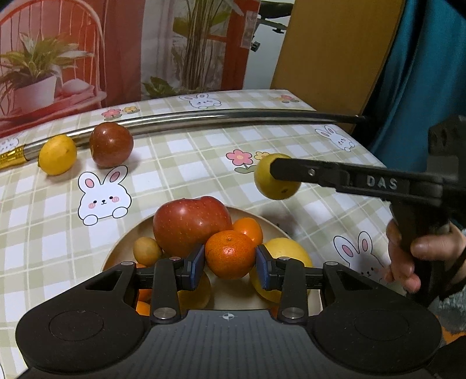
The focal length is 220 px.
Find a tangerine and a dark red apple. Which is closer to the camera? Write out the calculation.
Tangerine: pixel (230, 253), depth ≈ 13.0 cm
Dark red apple: pixel (183, 223), depth ≈ 16.4 cm
Comparison: 13.0 < 16.4
Answer: tangerine
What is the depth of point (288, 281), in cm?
8.0
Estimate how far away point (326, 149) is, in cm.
40.1
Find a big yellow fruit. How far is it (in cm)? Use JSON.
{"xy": [272, 188], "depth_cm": 19.3}
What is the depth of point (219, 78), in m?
0.693
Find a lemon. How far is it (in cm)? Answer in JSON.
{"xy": [58, 153], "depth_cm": 21.7}
